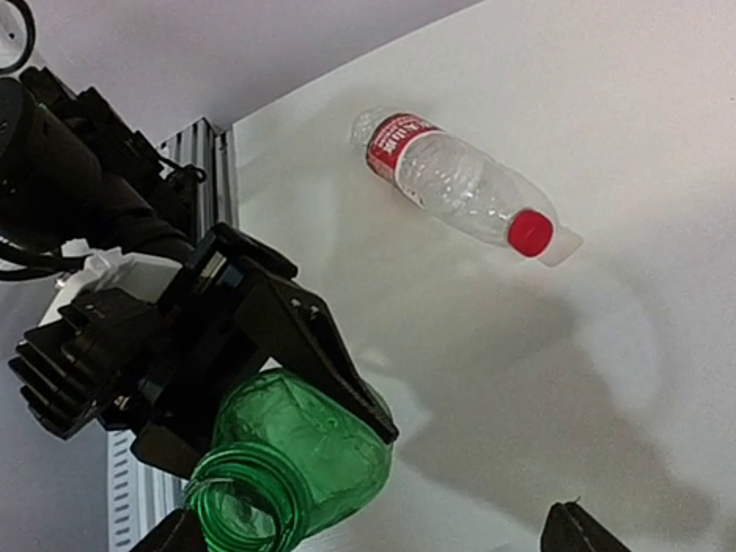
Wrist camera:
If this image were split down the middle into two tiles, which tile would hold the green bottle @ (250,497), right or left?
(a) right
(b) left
b
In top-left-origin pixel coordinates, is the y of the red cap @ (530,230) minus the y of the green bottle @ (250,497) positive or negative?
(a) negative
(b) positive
a
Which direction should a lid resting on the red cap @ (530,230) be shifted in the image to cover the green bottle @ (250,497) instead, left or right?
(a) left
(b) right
a
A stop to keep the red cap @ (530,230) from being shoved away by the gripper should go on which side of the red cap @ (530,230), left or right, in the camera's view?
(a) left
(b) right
b
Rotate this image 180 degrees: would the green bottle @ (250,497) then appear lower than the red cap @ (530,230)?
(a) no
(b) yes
a
